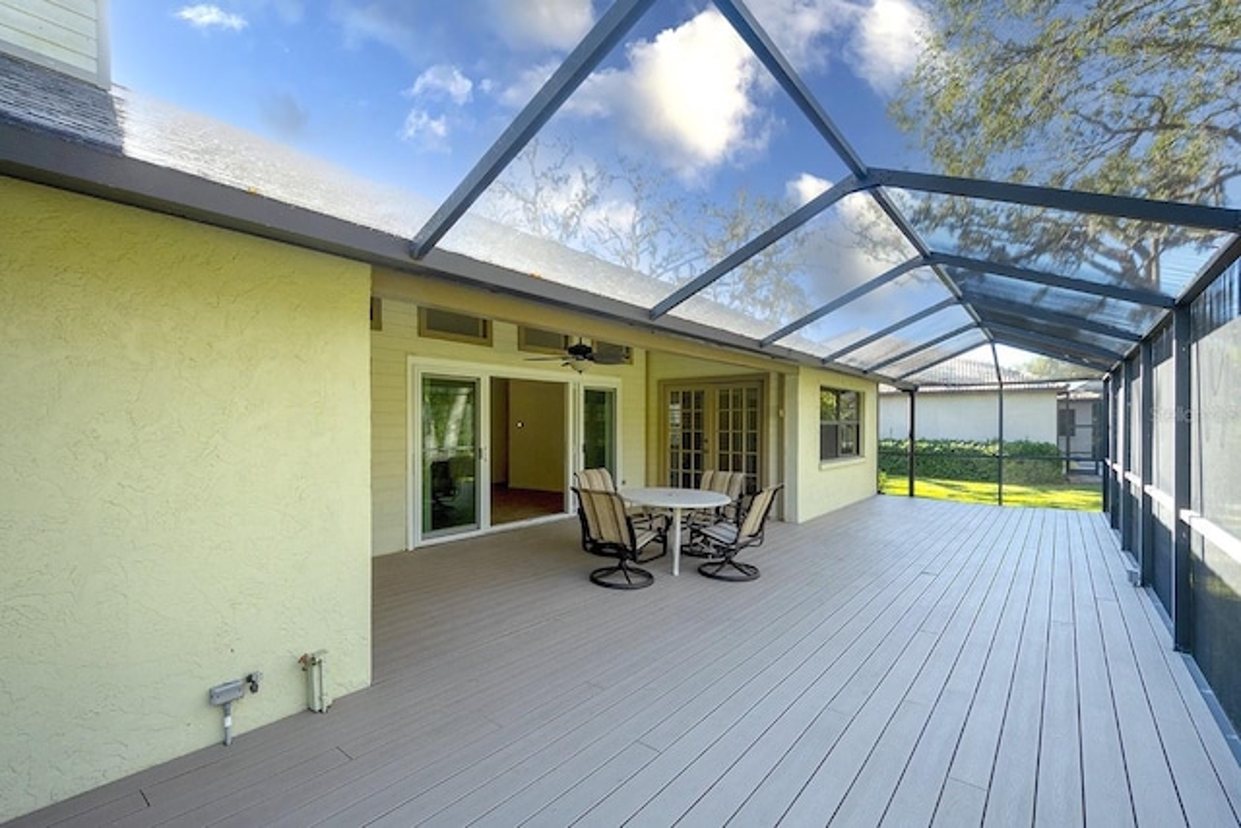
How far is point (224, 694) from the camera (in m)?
2.422
